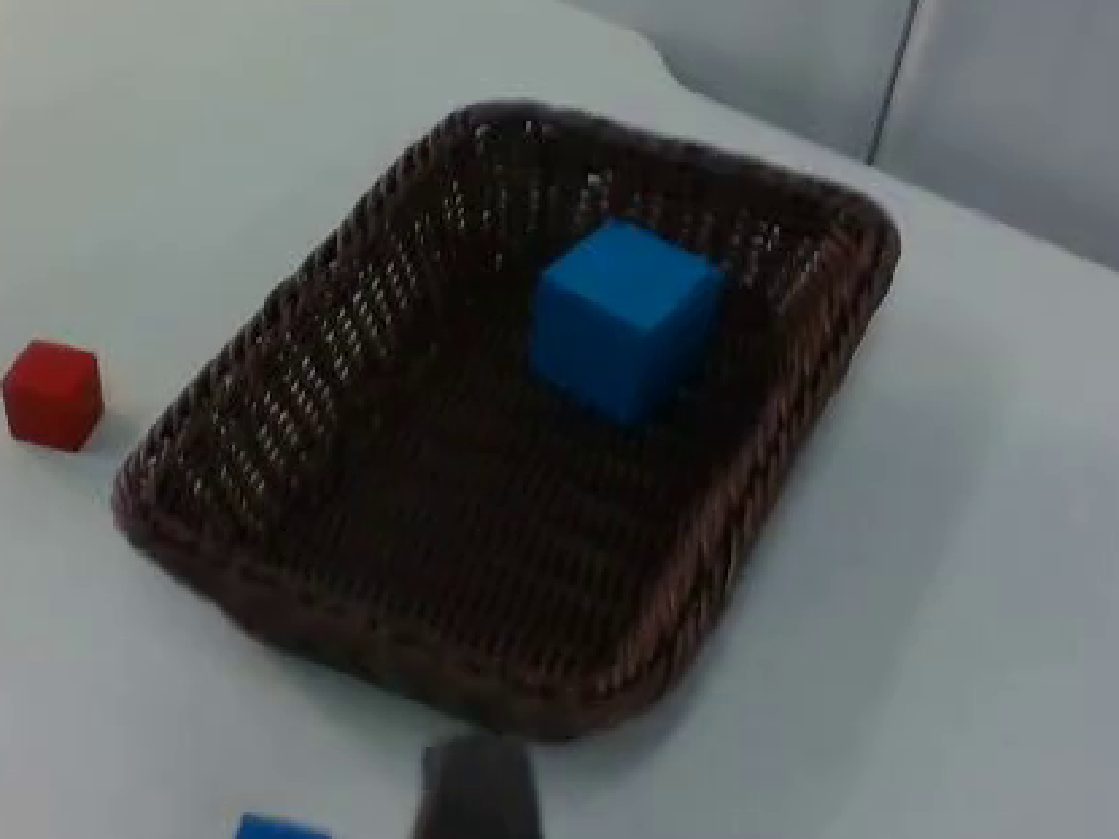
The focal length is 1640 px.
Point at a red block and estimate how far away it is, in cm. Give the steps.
Location: (55, 397)
Edges: (52, 343), (52, 446)
Size in the image = 446 - 343 = 103 px
Actual size ≈ 3.9 cm
Depth = focal length × actual size / size in the image = 1640 × 3.9 / 103 = 62.1 cm
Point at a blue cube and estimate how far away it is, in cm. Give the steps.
Location: (624, 325)
Edges: (580, 400), (660, 240)
Size in the image = √((660 - 580)² + (400 - 240)²) = 179 px
Actual size ≈ 6.7 cm
Depth = focal length × actual size / size in the image = 1640 × 6.7 / 179 = 61.4 cm
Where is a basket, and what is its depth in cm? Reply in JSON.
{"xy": [408, 513], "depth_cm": 59.5}
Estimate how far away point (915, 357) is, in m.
0.680
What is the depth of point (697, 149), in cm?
66.9
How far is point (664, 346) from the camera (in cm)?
60.1
